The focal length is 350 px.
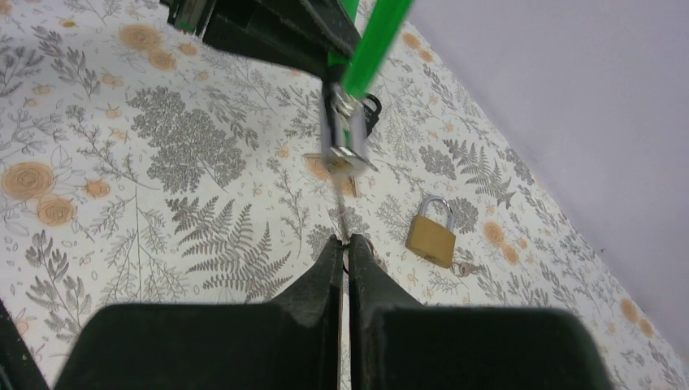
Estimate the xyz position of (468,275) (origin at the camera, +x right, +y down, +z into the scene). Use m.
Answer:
(0.168, 0.107, 0.490)

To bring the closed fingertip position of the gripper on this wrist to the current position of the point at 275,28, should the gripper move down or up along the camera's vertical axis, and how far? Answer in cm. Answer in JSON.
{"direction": "up", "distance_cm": 10.3}

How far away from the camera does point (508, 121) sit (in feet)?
2.126

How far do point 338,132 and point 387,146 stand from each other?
1.273 ft

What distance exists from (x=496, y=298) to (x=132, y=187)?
18.91 inches

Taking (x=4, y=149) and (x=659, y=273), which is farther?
(x=659, y=273)

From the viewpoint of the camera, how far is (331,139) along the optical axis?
0.149 metres

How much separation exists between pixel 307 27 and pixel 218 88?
0.331 meters

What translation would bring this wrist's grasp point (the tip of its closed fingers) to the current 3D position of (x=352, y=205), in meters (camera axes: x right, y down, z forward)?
(0.007, -0.010, 0.314)

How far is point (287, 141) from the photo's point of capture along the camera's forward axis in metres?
0.463

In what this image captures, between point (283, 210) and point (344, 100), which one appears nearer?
point (344, 100)

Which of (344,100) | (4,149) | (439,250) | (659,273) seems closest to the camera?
(344,100)

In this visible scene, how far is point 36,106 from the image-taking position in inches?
14.20

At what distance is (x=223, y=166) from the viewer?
415 millimetres

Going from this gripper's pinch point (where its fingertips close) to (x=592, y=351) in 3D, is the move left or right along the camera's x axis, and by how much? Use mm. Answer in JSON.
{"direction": "right", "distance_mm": 24}

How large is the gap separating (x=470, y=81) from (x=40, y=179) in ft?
2.158

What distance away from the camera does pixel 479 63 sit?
0.640 metres

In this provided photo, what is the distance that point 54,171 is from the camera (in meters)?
0.343

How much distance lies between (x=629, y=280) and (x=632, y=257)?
46mm

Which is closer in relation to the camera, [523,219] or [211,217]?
[211,217]

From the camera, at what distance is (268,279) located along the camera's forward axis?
0.382m

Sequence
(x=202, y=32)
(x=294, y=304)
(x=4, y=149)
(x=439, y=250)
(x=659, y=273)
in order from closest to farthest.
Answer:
(x=294, y=304) → (x=202, y=32) → (x=4, y=149) → (x=439, y=250) → (x=659, y=273)

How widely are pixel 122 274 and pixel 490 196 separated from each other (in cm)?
51.5

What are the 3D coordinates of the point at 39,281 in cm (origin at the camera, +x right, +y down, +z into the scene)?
(-27.0, 7.2, 30.5)

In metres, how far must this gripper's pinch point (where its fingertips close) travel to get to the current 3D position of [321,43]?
0.099

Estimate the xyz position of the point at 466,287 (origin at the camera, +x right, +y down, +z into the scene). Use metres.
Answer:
(0.163, 0.121, 0.482)

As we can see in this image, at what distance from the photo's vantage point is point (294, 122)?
48.1 centimetres
